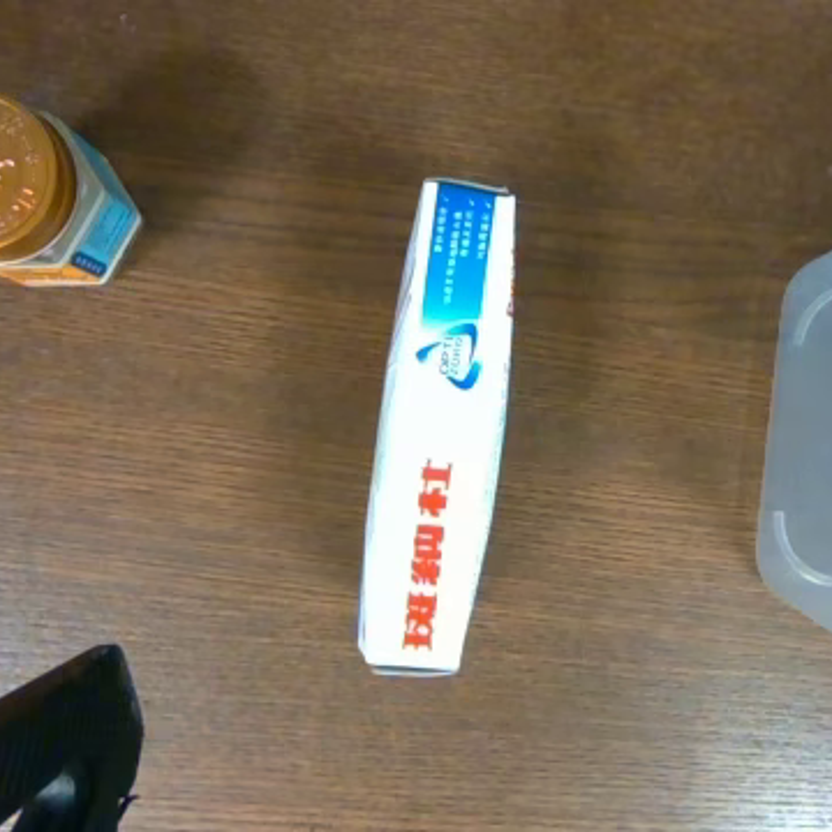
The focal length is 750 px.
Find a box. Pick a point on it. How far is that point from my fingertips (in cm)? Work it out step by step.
Where the fingertips would meet: at (500, 684), depth ≈ 9.5 cm
Box: at (442, 424), depth ≈ 18.7 cm
Forward = object depth − fingertip depth = 18.7 − 9.5 = 9.2 cm
Right of the fingertips ≈ -1.5 cm
Down from the fingertips ≈ -3.3 cm
Straight-line distance = √(forward² + right² + down²) = √(9.2² + (-1.5)² + (-3.3)²) = 9.9 cm
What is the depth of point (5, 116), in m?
0.173
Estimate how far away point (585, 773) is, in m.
0.240
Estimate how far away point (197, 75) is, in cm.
22.9
